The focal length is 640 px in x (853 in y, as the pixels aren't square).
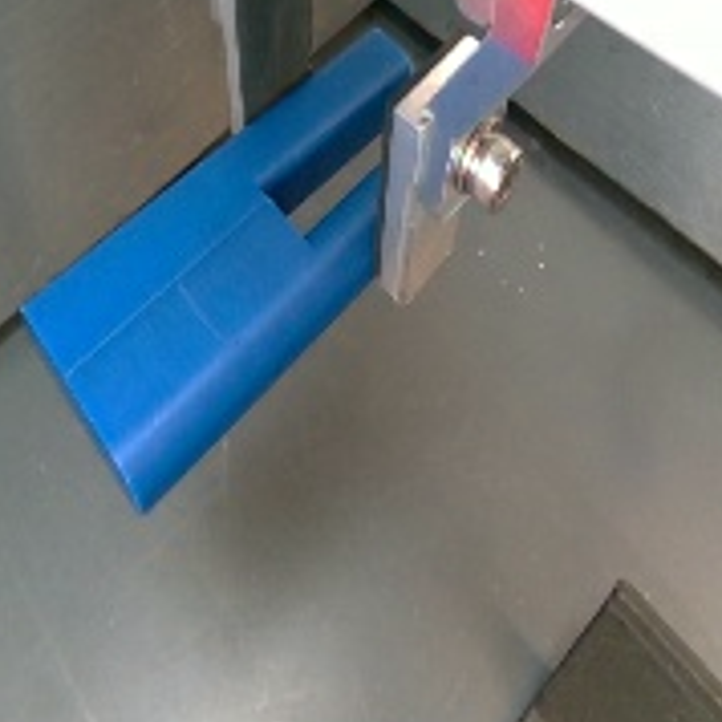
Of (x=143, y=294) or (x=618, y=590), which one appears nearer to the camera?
(x=143, y=294)

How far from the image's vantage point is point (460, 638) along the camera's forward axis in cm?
21.1

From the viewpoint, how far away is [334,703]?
0.202 metres

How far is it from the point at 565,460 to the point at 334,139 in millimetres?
135

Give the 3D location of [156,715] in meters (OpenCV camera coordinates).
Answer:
(-0.065, 0.084, 0.198)

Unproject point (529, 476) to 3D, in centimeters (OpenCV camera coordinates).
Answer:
(5.9, 3.0, 23.2)

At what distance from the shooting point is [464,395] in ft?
0.799

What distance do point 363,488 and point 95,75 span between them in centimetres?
16.4

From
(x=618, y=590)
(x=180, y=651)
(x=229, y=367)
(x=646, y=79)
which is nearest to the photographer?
(x=229, y=367)

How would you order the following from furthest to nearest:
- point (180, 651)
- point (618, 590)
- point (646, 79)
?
point (646, 79) > point (180, 651) > point (618, 590)

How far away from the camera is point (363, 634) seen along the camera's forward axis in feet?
0.688

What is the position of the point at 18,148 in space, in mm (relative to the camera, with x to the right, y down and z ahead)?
(-135, -63, 234)

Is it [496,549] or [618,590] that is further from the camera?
[496,549]

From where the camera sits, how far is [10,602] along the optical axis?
0.208 meters

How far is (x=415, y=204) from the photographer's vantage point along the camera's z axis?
0.119 m

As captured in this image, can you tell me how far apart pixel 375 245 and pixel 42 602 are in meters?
0.157

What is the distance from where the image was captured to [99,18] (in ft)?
0.799

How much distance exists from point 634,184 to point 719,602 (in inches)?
4.84

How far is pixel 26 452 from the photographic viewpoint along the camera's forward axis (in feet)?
0.749

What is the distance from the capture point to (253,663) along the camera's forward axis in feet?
0.673

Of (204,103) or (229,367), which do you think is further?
(204,103)

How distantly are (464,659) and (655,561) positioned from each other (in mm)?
70

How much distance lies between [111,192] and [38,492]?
9.6cm
